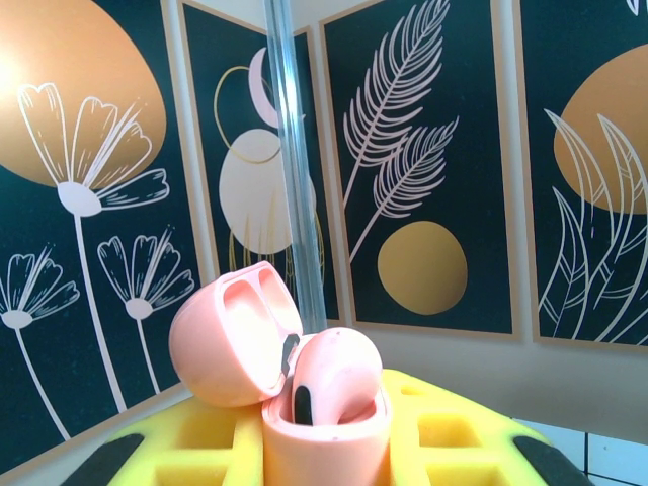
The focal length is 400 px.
Checking: how far is pixel (612, 56) from my camera right now (meters)? Digits only.
0.552
Depth of pixel (21, 135) from the viewer (meters)? Digits only.
0.467
Which one's further back, pixel (237, 242) or pixel (107, 256)?
pixel (237, 242)
What's the depth to pixel (583, 152) (meters)? Digits only.
0.588
Checking: how far is pixel (574, 326) from my camera right now (meters)? Digits only.
0.630
If I'm looking through this camera, how far away is pixel (281, 406) (meters)? Digits only.
0.067
